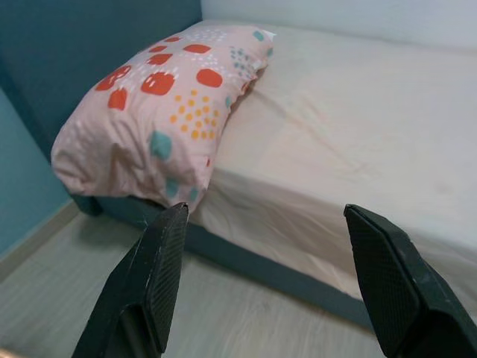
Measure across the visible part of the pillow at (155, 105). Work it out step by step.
Physical span: about 28.0 cm
Opposite edges: (103, 80), (220, 136)
Span in pixels = sqrt((220 - 103)^2 + (136 - 80)^2) = 130 px
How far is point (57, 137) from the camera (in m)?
0.632
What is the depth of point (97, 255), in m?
0.985
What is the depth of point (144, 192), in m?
0.647
